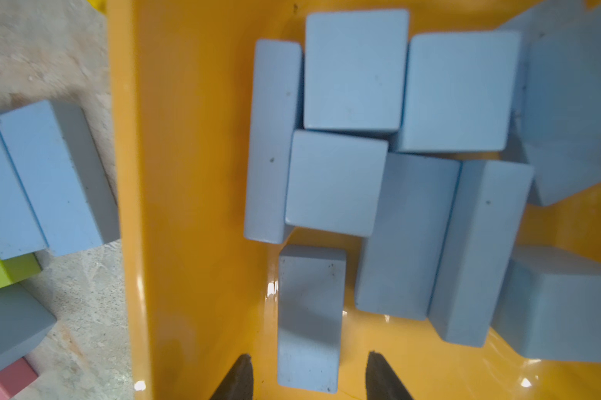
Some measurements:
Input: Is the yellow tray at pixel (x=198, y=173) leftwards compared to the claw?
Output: Yes
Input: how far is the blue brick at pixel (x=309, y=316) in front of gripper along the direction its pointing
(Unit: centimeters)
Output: Around 1.8 cm
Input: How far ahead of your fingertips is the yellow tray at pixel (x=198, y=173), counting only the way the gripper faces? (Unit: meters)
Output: Around 0.009 m
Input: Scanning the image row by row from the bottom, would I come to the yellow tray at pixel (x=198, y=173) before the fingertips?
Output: No
